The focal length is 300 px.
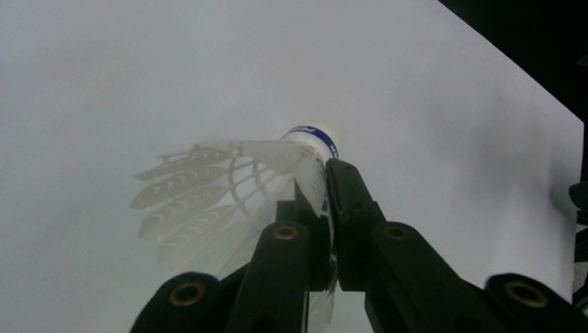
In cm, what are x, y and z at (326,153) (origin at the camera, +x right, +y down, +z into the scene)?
(1.4, -0.6, 13.3)

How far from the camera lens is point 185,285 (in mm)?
60

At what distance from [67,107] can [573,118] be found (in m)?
0.481

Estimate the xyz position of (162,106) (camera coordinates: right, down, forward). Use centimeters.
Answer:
(-7.8, -3.6, 17.8)

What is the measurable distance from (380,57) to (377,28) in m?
0.038

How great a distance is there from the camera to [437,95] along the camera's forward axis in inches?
10.92

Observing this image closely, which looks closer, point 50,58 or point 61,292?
point 61,292

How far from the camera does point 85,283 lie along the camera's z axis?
13.1 cm

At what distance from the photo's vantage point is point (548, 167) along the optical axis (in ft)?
0.947

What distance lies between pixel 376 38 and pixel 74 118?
9.79 inches

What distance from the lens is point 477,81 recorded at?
309 millimetres

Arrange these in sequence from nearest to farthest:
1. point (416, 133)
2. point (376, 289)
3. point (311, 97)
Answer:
point (376, 289), point (311, 97), point (416, 133)

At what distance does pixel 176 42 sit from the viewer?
0.201 m

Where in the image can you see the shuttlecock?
(278, 172)

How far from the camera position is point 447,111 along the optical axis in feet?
0.892

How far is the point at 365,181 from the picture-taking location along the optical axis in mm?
209

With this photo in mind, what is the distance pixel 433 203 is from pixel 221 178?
0.506ft

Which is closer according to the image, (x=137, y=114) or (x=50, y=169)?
(x=50, y=169)
